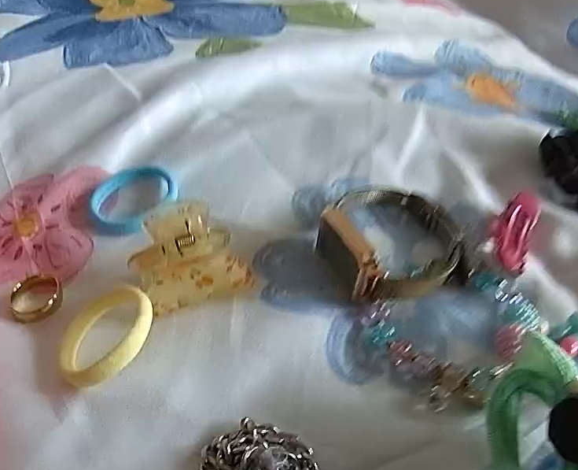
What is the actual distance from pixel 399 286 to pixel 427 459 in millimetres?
60

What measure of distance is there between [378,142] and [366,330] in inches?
4.35

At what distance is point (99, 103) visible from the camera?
257mm

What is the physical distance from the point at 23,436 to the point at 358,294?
11.5 cm

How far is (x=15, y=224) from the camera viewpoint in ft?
0.624

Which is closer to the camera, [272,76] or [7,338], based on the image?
[7,338]

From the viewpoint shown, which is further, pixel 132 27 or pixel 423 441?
pixel 132 27

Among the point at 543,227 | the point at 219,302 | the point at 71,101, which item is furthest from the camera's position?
the point at 71,101

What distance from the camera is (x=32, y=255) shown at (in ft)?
0.580

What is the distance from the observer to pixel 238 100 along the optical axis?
0.257m

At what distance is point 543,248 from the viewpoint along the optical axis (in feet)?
0.617

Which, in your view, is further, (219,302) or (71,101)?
(71,101)

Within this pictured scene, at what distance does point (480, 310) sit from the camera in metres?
0.161

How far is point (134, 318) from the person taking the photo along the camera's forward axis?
15.4 cm

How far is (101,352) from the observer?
144 millimetres

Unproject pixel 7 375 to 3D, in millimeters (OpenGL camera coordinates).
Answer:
(-90, -40, -135)

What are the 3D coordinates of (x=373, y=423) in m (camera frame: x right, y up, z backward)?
(0.024, -0.051, -0.127)

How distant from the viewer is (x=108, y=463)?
0.114 metres

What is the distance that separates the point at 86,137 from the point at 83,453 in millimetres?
166

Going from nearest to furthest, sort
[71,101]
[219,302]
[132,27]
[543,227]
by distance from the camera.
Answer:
[219,302] → [543,227] → [71,101] → [132,27]

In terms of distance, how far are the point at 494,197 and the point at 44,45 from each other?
13.06 inches

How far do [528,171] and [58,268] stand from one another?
0.219 m

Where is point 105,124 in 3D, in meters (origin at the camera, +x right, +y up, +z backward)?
(-0.092, 0.061, -0.239)
